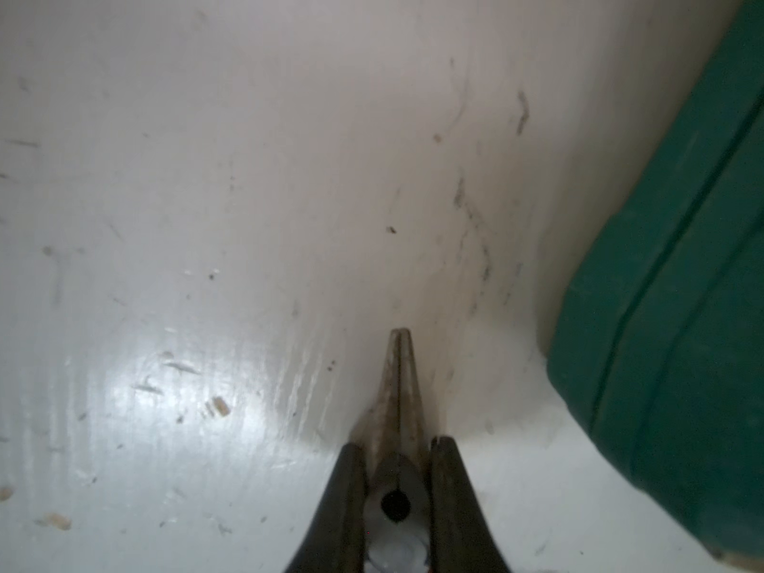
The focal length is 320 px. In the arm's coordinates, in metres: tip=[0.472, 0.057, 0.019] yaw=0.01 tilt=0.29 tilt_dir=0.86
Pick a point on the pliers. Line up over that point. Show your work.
Pliers: at (415, 484)
Going straight down, the gripper lands at: (388, 448)
Gap right in the image ≈ 0.002 m
Gap up in the image ≈ 0.011 m, ignoring height (the point only appears below the landing spot because of the viewpoint)
Image right, in the arm's axes = (cos(yaw), sin(yaw)) = (cos(0.01), sin(0.01)) = (1.000, 0.010)
Image up, in the arm's axes = (-sin(yaw), cos(yaw)) = (-0.010, 1.000)
Move = gap right × image right + gap up × image up = 0.002 × (1.000, 0.010) + 0.011 × (-0.010, 1.000) = (0.002, 0.011) m
New position = tip + move = (0.472, 0.057) + (0.002, 0.011) = (0.474, 0.068) m
Distance to move = √(0.002² + 0.011²) = 0.011 m
Lined up to begin with (within 0.02 m)? 0.011 < 0.02, so yes
